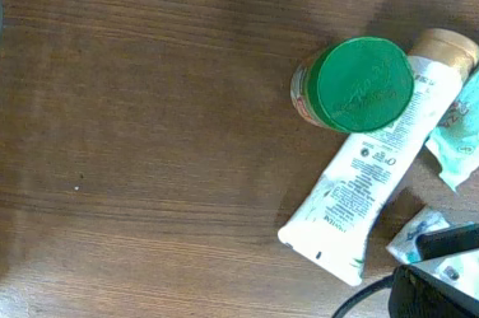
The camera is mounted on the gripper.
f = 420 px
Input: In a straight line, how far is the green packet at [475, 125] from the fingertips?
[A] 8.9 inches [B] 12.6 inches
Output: B
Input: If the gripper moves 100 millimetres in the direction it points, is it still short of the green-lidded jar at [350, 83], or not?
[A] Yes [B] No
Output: A
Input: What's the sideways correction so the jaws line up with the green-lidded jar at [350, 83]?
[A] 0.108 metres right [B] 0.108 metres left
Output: A
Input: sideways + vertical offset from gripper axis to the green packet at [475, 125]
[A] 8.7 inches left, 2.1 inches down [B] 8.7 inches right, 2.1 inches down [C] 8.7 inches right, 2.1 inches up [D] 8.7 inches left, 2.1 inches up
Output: B
